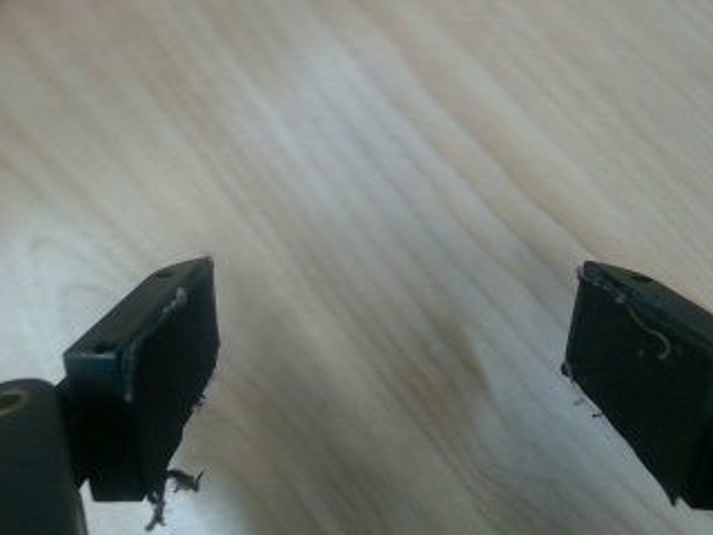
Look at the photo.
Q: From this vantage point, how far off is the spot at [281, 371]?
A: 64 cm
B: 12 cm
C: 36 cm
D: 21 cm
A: B
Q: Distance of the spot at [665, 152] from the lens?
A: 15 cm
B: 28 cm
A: A
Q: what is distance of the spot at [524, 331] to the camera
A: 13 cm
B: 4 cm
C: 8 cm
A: A
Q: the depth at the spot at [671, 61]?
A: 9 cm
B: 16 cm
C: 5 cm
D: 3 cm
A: B
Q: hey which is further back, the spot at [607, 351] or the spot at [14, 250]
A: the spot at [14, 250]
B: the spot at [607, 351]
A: A
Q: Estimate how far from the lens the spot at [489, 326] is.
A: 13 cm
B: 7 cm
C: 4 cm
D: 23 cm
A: A
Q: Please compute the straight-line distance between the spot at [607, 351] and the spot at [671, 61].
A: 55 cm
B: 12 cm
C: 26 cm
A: B
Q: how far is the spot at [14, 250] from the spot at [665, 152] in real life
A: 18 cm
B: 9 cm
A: A
